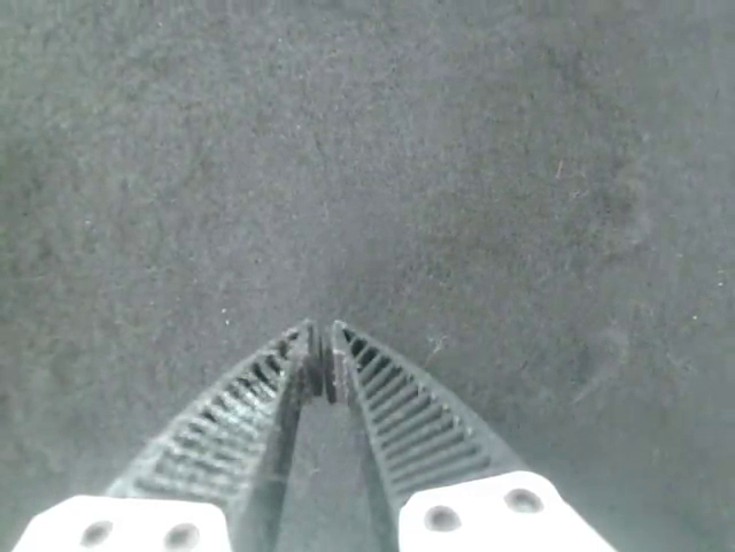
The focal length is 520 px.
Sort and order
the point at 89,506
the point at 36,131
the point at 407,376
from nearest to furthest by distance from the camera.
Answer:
the point at 89,506 < the point at 407,376 < the point at 36,131

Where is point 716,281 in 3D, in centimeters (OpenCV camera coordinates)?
(11.0, 0.4, 16.2)

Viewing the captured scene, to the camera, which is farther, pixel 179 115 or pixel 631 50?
pixel 631 50

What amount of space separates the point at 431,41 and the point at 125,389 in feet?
0.415

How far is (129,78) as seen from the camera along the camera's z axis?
0.453 feet

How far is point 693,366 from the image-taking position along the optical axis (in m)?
0.160

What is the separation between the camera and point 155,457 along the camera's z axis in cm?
8.7

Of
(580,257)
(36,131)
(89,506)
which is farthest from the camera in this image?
(580,257)

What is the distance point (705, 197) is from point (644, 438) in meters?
0.076

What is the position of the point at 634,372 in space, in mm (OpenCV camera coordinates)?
(82, 31, 157)

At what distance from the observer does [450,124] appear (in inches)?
5.94

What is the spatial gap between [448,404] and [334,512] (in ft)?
0.206

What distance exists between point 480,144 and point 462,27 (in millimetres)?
34

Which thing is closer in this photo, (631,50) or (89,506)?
(89,506)

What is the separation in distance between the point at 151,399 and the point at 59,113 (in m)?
0.078

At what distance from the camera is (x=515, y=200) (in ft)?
0.502

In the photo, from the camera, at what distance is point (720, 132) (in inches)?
6.45

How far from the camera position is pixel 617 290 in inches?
6.17

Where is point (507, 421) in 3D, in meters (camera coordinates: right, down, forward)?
(0.042, 0.044, 0.150)

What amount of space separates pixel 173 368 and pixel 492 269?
9.2 cm

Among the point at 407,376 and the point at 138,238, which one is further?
the point at 138,238

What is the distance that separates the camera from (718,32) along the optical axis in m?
0.165

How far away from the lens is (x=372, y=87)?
0.485 ft
